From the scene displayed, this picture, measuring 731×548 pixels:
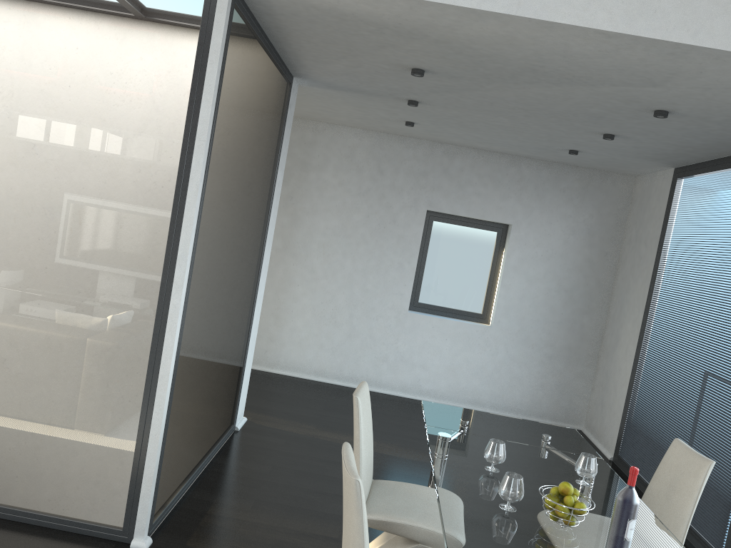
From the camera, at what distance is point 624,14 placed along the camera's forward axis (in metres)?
2.66

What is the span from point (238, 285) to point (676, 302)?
11.5ft

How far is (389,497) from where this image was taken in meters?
3.00

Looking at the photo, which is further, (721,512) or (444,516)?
(721,512)

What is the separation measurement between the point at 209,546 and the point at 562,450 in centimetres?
187

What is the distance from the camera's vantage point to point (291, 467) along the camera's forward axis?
4335 mm

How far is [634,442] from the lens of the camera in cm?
541

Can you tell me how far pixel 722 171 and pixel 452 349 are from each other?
3.06 meters

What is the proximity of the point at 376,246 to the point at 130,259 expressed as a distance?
389 cm

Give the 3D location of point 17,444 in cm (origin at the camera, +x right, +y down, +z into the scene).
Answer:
(-168, 83, 306)

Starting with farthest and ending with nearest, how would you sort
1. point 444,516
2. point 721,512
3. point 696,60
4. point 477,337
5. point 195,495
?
point 477,337 → point 721,512 → point 195,495 → point 696,60 → point 444,516

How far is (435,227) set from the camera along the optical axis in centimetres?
684

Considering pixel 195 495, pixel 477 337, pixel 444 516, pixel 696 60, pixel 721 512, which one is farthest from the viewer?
pixel 477 337

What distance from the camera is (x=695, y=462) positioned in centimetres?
287

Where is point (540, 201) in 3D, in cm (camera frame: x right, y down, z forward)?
(182, -75, 656)

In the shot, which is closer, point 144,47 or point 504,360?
point 144,47

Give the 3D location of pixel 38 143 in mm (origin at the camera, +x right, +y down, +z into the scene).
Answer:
(-1531, -613, 2961)

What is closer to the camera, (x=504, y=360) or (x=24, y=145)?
(x=24, y=145)

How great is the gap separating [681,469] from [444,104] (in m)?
2.92

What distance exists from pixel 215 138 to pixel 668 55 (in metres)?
2.12

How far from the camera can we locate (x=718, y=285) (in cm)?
451

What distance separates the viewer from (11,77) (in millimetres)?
2946

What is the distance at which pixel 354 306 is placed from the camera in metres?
6.72
